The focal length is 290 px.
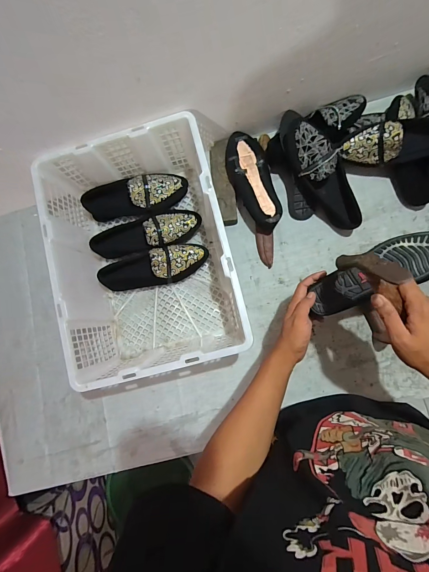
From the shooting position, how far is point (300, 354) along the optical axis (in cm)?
49.5

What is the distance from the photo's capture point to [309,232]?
2.226 feet

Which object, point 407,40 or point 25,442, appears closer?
point 407,40

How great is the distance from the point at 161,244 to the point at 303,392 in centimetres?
45.6

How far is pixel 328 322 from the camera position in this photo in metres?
0.65

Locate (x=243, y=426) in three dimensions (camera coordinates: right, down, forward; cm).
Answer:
(4.4, 20.9, 42.9)

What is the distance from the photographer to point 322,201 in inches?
25.26

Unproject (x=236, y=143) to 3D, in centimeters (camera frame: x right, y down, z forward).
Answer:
(4.9, -32.3, 65.7)

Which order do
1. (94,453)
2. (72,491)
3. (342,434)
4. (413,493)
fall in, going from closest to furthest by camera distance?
(413,493)
(342,434)
(94,453)
(72,491)

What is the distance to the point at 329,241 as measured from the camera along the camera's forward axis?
26.58 inches

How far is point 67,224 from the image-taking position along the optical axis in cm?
63.8

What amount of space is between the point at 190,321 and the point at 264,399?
28.5cm

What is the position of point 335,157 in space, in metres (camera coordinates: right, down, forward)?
(0.256, -0.272, 0.610)

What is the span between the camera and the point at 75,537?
949mm

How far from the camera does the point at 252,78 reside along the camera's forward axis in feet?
1.81

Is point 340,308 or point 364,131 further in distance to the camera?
point 364,131

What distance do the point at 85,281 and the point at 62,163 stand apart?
24.9 centimetres

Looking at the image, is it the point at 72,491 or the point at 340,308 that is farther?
the point at 72,491

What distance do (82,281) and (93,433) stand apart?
0.36 metres

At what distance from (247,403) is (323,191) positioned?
47.1 cm

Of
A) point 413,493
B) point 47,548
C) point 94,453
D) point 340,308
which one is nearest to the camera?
point 413,493

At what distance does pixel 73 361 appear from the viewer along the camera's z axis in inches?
21.81

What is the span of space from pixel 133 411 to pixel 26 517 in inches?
20.58
